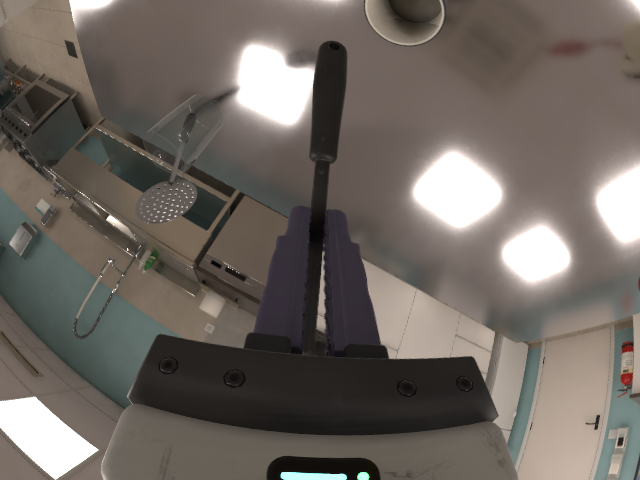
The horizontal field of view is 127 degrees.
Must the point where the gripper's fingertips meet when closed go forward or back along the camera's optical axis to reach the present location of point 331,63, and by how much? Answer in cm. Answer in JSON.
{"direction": "forward", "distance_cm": 2.3}

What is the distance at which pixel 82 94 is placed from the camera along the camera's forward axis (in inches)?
86.18

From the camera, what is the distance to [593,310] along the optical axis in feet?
1.77

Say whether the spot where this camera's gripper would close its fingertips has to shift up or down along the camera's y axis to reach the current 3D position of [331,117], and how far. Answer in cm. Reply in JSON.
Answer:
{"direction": "up", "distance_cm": 7.0}

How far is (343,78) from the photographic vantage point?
0.19 metres

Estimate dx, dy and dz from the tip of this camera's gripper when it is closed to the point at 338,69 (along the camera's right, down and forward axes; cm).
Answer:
(1.6, -11.7, 2.3)

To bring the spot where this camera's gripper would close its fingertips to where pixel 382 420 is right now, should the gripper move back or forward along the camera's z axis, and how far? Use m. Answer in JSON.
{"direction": "back", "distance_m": 0.120}

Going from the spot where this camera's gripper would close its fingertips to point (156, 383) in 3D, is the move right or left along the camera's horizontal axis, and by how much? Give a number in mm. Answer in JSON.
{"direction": "left", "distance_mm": 32}

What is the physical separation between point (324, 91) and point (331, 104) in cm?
1.3

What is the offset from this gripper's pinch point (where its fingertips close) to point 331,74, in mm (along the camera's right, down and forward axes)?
(10, -110, 20)

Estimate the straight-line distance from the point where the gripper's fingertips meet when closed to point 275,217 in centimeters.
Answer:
230.6

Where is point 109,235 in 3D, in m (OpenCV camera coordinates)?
(-2.165, -0.046, 2.418)

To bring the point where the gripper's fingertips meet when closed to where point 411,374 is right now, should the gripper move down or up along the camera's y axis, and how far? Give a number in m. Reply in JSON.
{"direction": "down", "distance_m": 0.042}

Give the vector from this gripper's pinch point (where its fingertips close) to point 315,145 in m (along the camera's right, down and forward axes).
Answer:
(-0.001, -0.048, 0.005)

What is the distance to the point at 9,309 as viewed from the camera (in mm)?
1686

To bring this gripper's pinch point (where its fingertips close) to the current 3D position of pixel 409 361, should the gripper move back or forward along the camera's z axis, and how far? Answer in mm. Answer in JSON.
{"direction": "back", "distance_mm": 106}

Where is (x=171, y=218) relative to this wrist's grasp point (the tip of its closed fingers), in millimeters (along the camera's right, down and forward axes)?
(-214, -20, 212)

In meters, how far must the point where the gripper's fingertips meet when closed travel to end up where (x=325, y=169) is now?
0.03

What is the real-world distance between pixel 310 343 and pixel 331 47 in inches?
8.84
